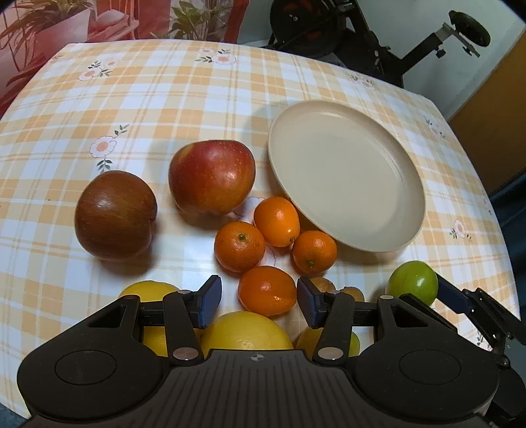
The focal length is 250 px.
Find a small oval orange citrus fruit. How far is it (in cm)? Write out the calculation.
Location: (238, 244)
Edge pixels: (239, 221), (239, 272)
Size in the image = 272 - 221 = 51 px
Physical size: about 3.6 cm
Distance = focal length * physical size / size in the image = 250 * 3.6 / 51 = 17.6 cm
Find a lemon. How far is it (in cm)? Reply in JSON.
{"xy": [236, 330], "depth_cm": 12.0}
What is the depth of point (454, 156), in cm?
35.9
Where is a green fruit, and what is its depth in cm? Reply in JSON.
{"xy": [413, 277], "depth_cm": 15.6}
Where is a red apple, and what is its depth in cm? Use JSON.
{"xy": [212, 174], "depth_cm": 16.3}
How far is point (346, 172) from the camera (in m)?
0.26
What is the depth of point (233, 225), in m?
0.18
